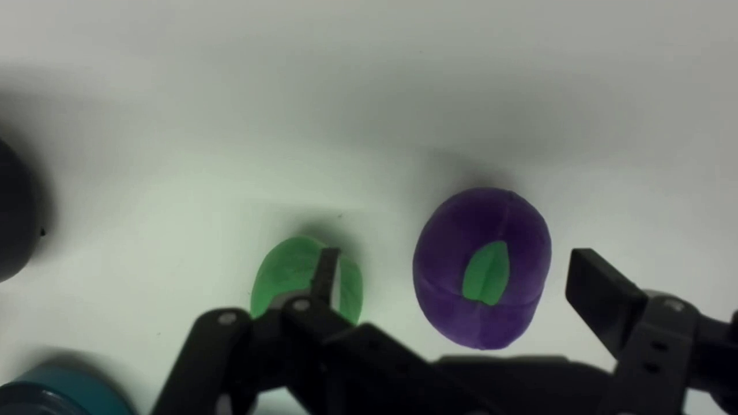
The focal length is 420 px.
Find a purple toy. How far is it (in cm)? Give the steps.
Pixel: (482, 249)
Edge pixels: (458, 343), (501, 190)
Apparent size = sqrt((501 - 458)^2 + (343 - 190)^2) = 159 px
Real size: about 7.4 cm
Distance = focal length * real size / apparent size = 420 * 7.4 / 159 = 19.5 cm
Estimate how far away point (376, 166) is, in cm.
24.3
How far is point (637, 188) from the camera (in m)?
0.225
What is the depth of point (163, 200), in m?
0.269
